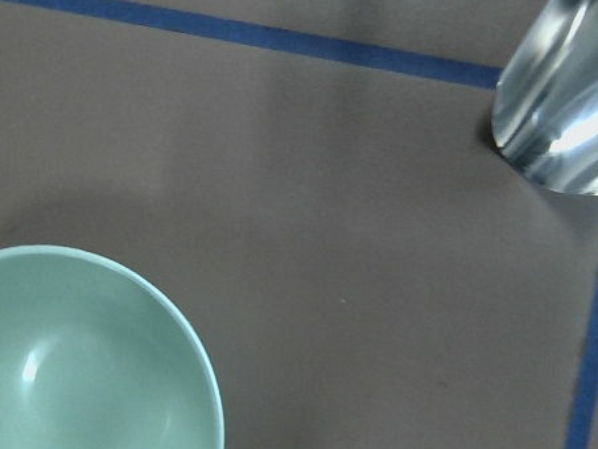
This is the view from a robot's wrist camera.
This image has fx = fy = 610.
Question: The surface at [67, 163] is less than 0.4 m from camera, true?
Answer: Yes

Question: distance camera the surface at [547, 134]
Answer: Around 0.260 m

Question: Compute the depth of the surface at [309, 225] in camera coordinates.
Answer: Around 0.279 m

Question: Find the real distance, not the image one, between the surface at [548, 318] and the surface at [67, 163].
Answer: Around 0.230 m

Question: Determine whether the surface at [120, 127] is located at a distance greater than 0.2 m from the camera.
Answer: Yes

